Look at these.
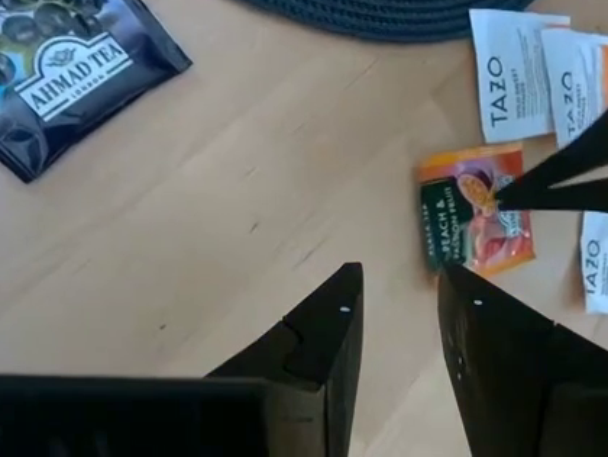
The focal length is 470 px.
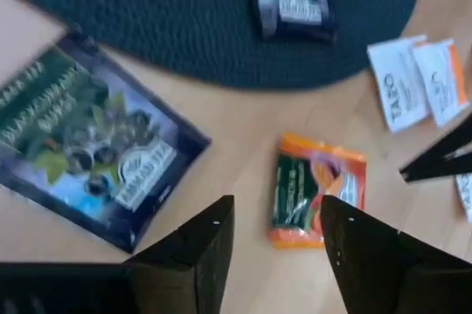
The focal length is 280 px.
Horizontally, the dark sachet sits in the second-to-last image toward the left.
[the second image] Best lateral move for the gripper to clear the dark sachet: right.
